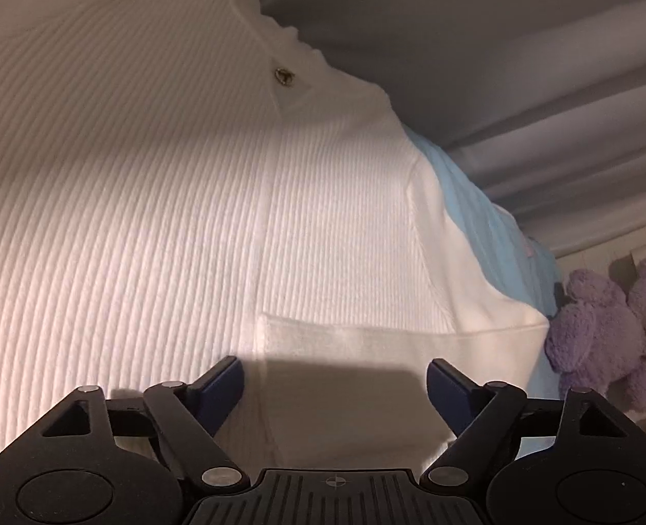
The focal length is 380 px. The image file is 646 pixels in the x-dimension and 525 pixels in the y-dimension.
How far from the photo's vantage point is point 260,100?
21.1 cm

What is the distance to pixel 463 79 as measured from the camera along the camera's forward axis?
427 millimetres

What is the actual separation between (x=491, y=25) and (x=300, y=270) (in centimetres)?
36.8

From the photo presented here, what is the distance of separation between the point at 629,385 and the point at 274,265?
726mm

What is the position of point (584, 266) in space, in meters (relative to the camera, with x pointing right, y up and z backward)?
(0.565, -0.005, -0.690)

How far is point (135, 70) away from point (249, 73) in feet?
0.260

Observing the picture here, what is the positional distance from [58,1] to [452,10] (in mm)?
373

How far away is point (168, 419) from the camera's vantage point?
7.7cm

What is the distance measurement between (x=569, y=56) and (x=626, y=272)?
1.612ft

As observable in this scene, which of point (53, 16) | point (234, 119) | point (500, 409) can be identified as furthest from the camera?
point (234, 119)

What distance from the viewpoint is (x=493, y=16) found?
330 mm

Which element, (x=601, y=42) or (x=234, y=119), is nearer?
(x=234, y=119)

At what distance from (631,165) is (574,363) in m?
0.359

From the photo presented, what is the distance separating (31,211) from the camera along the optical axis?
0.108 m

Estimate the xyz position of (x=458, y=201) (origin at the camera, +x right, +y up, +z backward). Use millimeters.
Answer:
(152, 69, -408)

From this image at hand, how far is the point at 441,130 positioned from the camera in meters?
0.516

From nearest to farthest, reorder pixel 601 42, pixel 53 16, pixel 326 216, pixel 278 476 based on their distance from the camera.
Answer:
pixel 278 476
pixel 53 16
pixel 326 216
pixel 601 42

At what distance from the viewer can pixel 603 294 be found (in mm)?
534

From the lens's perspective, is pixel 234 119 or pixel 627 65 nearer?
pixel 234 119

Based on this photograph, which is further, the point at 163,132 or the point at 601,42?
the point at 601,42

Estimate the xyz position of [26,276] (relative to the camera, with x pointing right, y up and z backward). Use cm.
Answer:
(-10.0, -0.4, -10.0)

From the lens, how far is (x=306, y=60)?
27.2 cm

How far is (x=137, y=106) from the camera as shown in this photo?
0.151 metres
